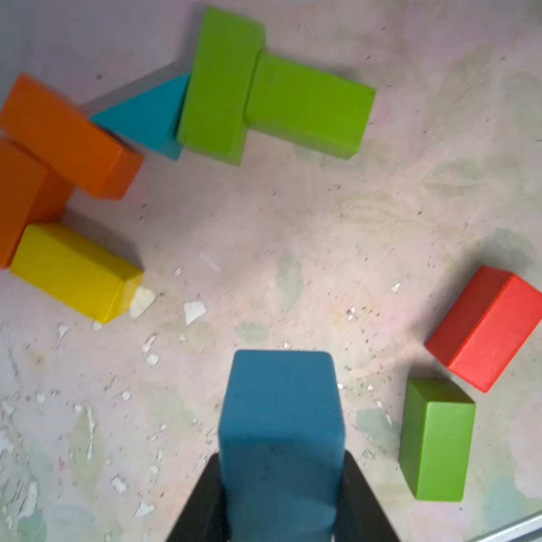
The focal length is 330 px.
Is the green brick at (311,108) on the left or right of the gripper as seen in the photo? Answer: right
How much distance separates the camera from the yellow brick at (58,262)? Give it in cm. Answer: 17.5
The yellow brick at (58,262), left of the hand or right of it? Answer: left
Say whether I should move up or down, in my camera's view, to point at the light-blue block at (282,430). Answer: up
Measured only along the gripper's pointing direction, how far away from the fingertips is the green brick at (311,108)? Give it in cm. Answer: 11.4
